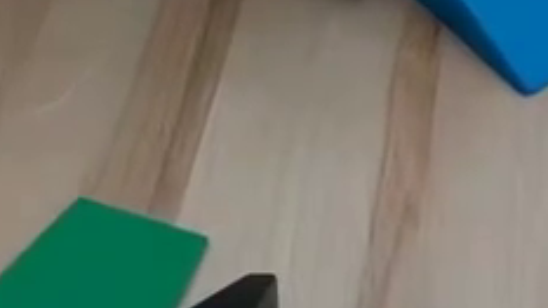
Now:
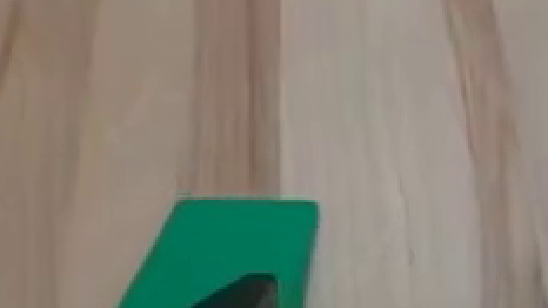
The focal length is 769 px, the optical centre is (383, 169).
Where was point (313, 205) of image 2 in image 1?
[204, 239]
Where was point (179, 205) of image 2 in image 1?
[77, 203]
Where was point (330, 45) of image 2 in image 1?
[271, 82]
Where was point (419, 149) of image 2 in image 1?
[323, 210]
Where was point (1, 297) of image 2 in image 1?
out of view
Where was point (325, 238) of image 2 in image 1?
[205, 275]
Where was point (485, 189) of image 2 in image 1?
[372, 269]
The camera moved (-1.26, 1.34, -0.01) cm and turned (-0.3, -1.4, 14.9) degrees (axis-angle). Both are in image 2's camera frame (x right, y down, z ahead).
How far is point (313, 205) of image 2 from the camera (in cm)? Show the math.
In image 1: (204, 239)
Lens distortion: small
Without the rotation = (204, 239) rotated by (0.3, 1.4, -14.9) degrees = (247, 276)
Disparity in y = 276 - 205 = 71 px
Pixels from centre = 276 - 169 = 107 px
Depth = (focal length * move down - pixels from centre * move ahead) / disparity = (769 * 1.34 - 107 * (-0.01)) / 71 = (1030.46 - (-1.07)) / 71 = 1031.53 / 71 = 14.5 cm
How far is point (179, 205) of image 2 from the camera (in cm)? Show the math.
In image 1: (77, 203)
Lens distortion: small
Without the rotation = (77, 203) rotated by (0.3, 1.4, -14.9) degrees = (117, 273)
Disparity in y = 273 - 205 = 68 px
Pixels from centre = 273 - 169 = 104 px
Depth = (focal length * move down - pixels from centre * move ahead) / disparity = (769 * 1.34 - 104 * (-0.01)) / 68 = (1030.46 - (-1.04)) / 68 = 1031.5 / 68 = 15.2 cm
